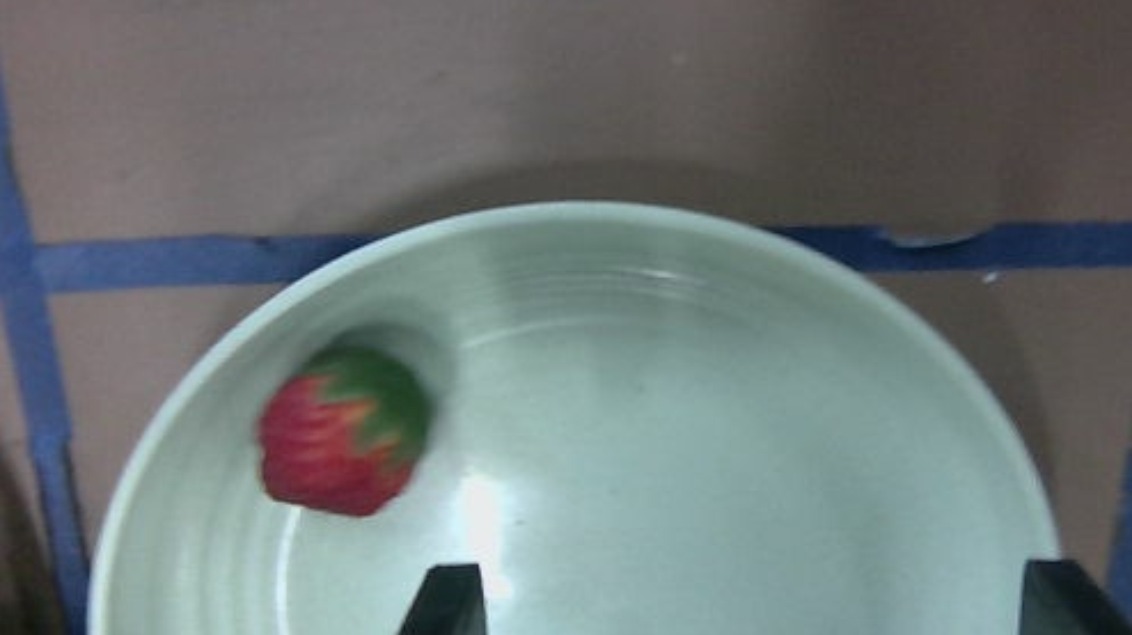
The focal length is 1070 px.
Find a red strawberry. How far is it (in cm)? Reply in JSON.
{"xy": [344, 429], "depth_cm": 19.9}
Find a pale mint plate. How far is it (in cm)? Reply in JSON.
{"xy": [745, 510], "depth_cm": 23.1}
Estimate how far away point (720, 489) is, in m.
0.229
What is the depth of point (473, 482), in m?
0.226
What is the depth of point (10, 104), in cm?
20.2
